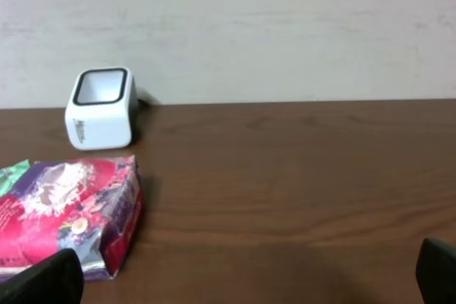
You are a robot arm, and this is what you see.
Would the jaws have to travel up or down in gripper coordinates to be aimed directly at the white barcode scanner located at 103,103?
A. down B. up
A
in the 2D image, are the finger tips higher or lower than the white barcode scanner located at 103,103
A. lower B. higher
A
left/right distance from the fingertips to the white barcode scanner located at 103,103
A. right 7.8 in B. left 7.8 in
B
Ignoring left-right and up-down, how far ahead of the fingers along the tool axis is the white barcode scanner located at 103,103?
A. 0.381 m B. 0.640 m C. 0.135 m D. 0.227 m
A
